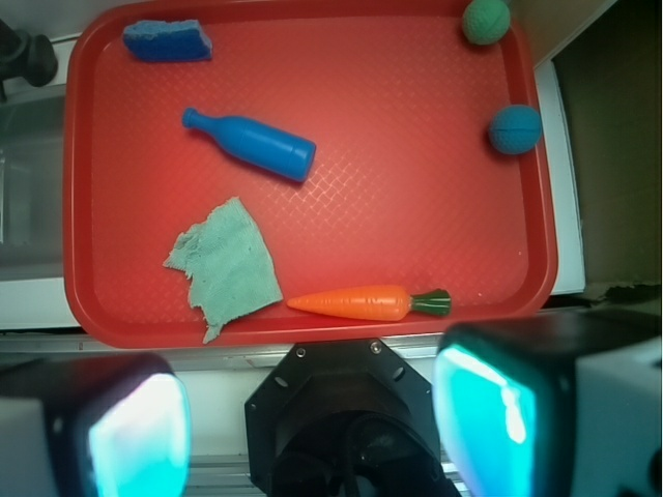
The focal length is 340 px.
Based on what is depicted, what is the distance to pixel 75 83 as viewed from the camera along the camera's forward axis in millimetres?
288

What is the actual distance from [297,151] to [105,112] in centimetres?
18.7

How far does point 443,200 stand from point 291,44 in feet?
0.652

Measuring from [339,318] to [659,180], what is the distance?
26.4 cm

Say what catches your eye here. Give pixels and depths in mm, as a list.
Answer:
- bottle [253, 144]: 277 mm
- tray [414, 206]: 298 mm

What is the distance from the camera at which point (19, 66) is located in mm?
283

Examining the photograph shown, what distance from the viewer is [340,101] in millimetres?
304

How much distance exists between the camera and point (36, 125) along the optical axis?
0.306m

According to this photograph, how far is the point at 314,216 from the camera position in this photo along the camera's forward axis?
0.972ft

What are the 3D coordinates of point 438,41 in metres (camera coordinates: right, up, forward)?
(0.116, 0.199, 0.309)

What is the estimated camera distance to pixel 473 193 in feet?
0.981

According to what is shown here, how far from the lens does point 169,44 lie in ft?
0.937

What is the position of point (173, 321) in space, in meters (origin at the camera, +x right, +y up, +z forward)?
(-0.121, -0.058, 0.290)

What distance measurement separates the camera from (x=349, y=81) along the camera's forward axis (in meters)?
0.305

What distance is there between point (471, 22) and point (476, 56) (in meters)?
0.033
